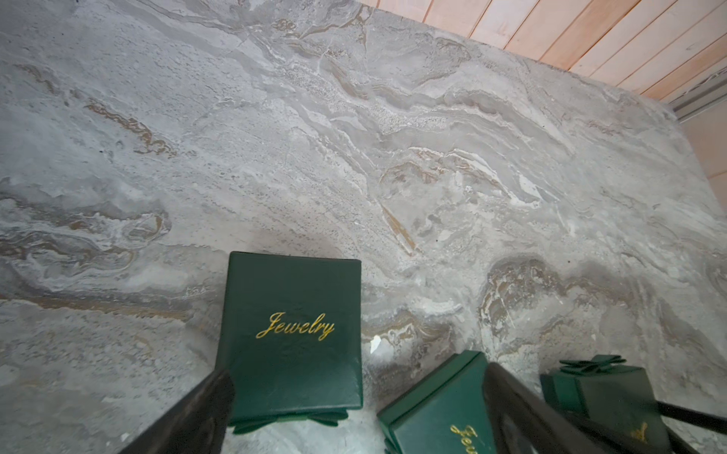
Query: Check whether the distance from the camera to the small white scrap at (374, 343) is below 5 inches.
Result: no
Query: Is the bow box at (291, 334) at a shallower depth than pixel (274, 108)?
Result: yes
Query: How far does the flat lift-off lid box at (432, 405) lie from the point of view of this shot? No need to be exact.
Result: 6 inches or so.
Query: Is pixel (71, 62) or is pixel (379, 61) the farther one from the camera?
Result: That's pixel (379, 61).
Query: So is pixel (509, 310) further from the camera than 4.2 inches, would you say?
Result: yes
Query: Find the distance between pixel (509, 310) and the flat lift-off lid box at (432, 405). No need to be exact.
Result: I get 5 inches.
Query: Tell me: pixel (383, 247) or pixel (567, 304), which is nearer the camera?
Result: Should be pixel (383, 247).
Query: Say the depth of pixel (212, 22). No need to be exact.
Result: Roughly 10 inches from the viewpoint.
